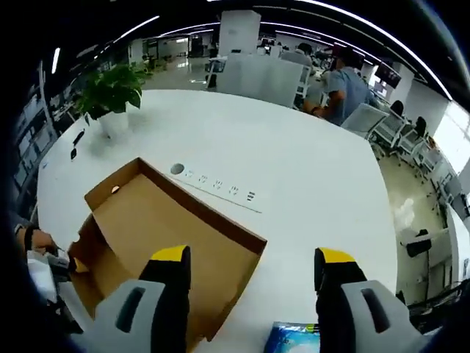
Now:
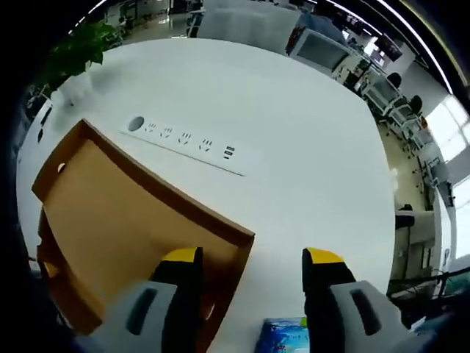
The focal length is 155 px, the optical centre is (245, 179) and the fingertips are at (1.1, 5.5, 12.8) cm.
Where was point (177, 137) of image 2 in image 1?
[212, 183]
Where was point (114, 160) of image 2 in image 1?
[169, 194]
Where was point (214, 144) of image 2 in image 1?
[239, 190]
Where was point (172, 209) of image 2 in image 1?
[213, 228]
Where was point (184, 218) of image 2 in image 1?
[221, 235]
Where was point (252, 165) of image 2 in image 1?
[267, 205]
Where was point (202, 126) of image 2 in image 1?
[228, 172]
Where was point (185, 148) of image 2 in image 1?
[218, 192]
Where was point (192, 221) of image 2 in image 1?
[226, 236]
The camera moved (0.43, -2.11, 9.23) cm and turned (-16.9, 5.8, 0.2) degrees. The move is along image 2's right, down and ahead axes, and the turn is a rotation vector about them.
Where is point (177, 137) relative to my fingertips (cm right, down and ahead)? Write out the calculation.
In image 1: (212, 183)
Lens distortion: too large to triangulate
Depth: about 25.5 cm
Right of the camera: about -12.4 cm
Down from the camera: about -7.6 cm
From the fingertips = (right, down, depth) - fingertips = (-12.4, -7.6, 25.5) - (1.1, 5.5, 12.8) = (-13.5, -13.1, 12.7) cm
Would closing now pinch that exact spot? no
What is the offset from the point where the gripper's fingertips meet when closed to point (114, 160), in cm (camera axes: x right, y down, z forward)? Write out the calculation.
In image 1: (169, 194)
Lens distortion: too large to triangulate
Depth: about 14.1 cm
Right of the camera: about -16.5 cm
Down from the camera: about -2.3 cm
From the fingertips = (right, down, depth) - fingertips = (-16.5, -2.3, 14.1) - (1.1, 5.5, 12.8) = (-17.6, -7.8, 1.3) cm
Would closing now pinch that exact spot? no
